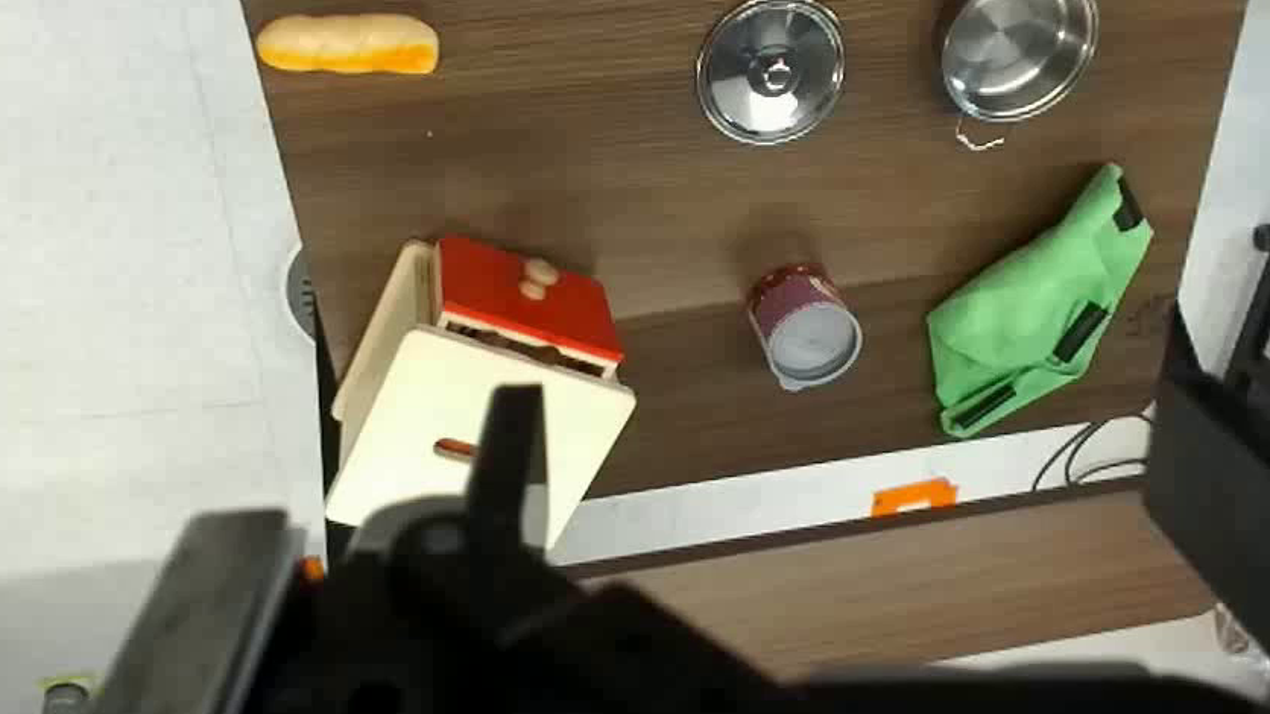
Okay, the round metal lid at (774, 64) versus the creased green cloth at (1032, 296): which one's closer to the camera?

The round metal lid

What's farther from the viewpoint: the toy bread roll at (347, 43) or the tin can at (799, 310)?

The tin can

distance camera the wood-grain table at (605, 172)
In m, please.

0.732m

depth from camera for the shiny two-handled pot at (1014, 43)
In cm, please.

71.9cm

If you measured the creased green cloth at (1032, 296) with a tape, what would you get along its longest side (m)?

0.202m

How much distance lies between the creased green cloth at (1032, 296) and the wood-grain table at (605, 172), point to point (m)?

0.326m

